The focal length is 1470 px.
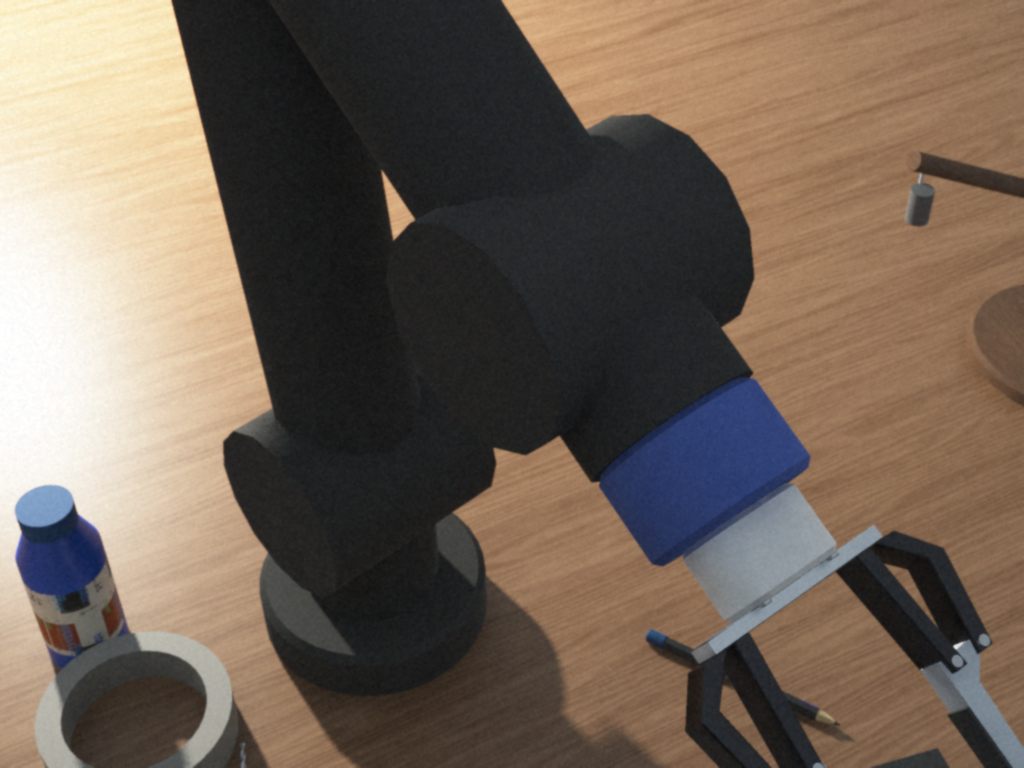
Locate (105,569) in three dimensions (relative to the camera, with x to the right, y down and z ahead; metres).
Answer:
(-0.219, 0.100, 0.792)

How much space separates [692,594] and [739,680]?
0.328 m

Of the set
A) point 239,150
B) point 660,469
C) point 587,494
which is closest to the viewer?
point 660,469

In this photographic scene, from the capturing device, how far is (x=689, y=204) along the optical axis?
545mm

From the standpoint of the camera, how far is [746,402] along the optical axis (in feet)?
1.745

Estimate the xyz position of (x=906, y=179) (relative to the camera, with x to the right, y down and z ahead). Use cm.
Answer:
(31.3, -16.2, 116.3)

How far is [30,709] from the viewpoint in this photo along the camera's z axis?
31.56 inches

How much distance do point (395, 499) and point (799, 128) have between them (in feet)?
2.079

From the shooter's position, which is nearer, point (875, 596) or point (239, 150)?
point (875, 596)

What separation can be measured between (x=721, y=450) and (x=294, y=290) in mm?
231

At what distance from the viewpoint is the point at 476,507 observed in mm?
908

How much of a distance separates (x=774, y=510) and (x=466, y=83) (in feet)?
0.628

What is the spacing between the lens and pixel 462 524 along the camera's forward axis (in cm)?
85.2

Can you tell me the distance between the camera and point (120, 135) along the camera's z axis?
1224mm

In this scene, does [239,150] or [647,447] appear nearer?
[647,447]

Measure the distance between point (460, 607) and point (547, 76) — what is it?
350 mm

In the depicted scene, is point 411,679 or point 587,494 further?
point 587,494

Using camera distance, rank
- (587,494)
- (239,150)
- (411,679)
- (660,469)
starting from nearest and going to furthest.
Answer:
1. (660,469)
2. (239,150)
3. (411,679)
4. (587,494)

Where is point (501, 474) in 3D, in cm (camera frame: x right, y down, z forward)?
(-0.7, 5.7, 92.9)

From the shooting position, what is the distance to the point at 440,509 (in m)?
0.758

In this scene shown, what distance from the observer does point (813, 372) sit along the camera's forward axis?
3.268ft

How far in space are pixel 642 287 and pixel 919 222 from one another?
0.377 meters

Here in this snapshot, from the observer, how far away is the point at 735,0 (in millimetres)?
1383
